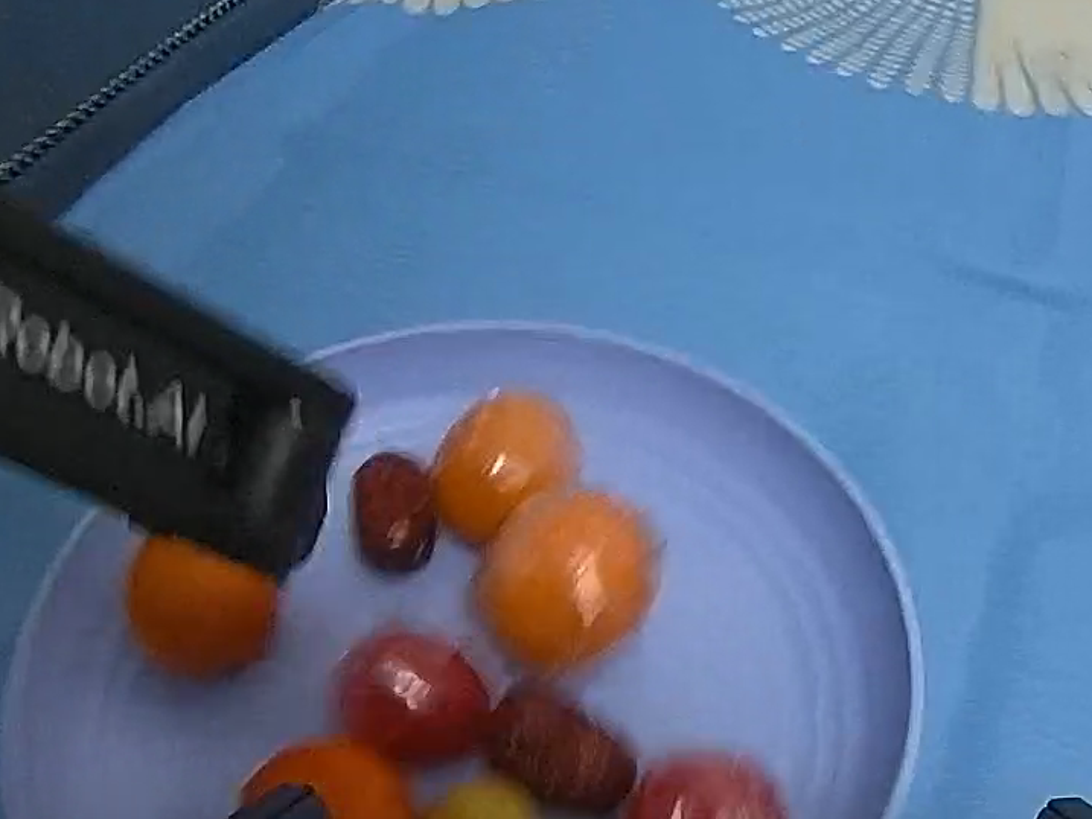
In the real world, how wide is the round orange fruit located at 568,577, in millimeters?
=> 40 millimeters
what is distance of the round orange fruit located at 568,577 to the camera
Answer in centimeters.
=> 23.8 centimeters
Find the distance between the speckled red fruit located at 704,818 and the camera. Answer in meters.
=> 0.210 meters
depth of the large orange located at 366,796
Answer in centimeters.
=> 20.9 centimeters
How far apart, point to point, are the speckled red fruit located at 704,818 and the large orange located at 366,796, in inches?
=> 2.6 inches
